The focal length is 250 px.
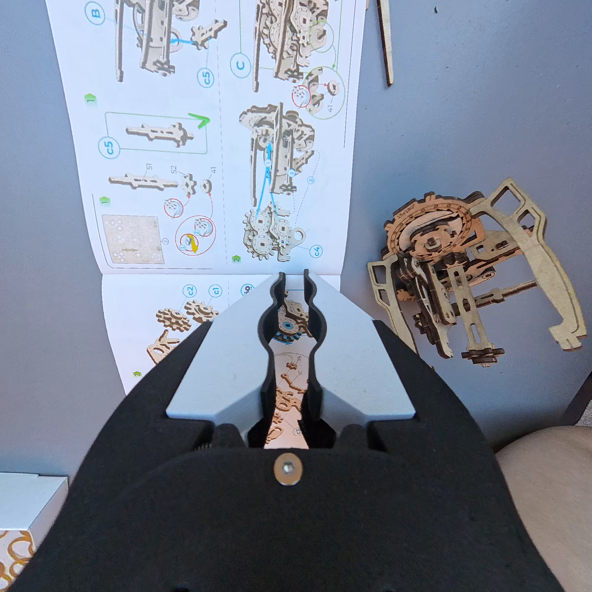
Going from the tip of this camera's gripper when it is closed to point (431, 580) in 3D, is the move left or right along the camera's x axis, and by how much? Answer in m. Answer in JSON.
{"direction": "right", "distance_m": 0.021}

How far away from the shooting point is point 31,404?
162 millimetres

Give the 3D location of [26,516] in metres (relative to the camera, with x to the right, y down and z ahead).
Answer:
(-0.169, 0.139, 0.156)

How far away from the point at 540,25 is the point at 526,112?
39 mm

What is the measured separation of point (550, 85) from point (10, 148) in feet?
0.94

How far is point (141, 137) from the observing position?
0.12 m

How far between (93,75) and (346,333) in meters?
0.16

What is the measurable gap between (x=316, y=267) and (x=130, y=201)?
0.11 m

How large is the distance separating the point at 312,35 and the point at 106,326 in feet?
0.64

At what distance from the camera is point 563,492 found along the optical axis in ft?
0.49

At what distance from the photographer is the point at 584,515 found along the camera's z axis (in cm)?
13.5

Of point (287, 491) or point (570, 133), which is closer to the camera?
point (287, 491)

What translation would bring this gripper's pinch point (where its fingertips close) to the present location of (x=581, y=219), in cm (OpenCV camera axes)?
(19.4, -3.8, 1.5)

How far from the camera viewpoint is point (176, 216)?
5.40 inches

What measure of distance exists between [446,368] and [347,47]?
8.45 inches

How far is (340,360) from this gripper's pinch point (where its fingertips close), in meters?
0.08

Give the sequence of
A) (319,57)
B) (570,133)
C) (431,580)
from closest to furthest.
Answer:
(431,580) < (319,57) < (570,133)

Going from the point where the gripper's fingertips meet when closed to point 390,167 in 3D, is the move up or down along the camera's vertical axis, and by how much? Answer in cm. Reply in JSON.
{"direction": "up", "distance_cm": 6.0}

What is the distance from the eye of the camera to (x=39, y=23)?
4.27 inches

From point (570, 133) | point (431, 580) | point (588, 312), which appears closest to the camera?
point (431, 580)

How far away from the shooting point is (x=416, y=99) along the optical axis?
135mm

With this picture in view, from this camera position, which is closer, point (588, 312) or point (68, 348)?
point (68, 348)

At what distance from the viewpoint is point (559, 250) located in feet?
0.57

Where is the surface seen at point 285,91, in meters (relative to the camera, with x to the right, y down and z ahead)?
(-0.005, -0.105, 0.127)

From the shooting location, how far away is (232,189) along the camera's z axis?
137 mm

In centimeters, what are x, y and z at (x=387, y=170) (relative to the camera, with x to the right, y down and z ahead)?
(5.3, -7.3, 14.5)

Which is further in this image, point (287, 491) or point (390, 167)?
point (390, 167)
